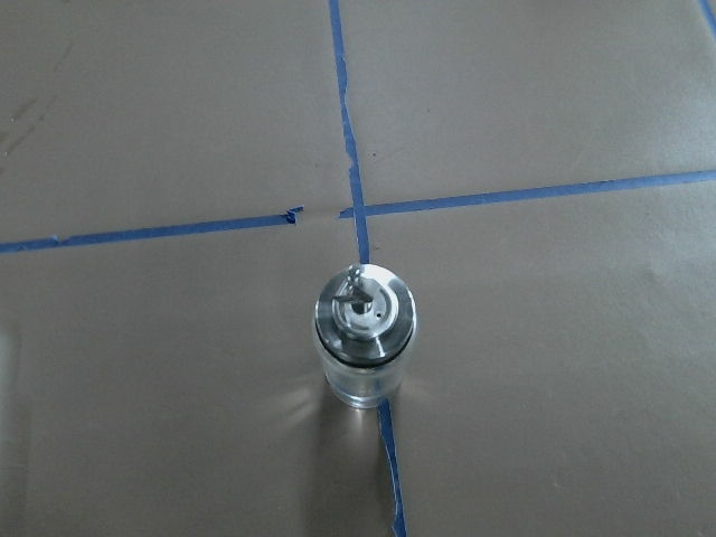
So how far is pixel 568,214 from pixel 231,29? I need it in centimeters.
I get 38.5cm.
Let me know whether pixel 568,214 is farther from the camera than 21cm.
Yes
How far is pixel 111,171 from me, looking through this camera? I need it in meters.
0.475m.
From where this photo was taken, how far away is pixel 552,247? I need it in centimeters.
Estimated at 45.7cm.
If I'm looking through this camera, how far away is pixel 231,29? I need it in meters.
Estimated at 0.536m.
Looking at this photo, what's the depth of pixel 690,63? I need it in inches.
Looks like 21.0in.
